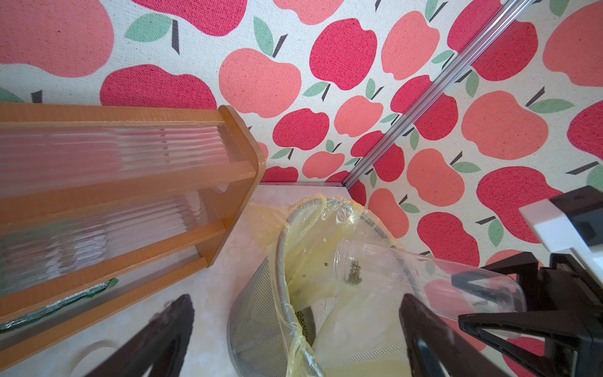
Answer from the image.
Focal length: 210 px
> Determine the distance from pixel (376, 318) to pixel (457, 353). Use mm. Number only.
303
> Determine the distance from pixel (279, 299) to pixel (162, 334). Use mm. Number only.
144
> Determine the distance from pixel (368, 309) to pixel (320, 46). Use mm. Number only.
477
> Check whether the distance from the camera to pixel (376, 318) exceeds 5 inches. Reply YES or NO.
YES.
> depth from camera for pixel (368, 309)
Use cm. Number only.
33.5
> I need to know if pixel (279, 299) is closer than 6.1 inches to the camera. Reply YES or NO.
NO.
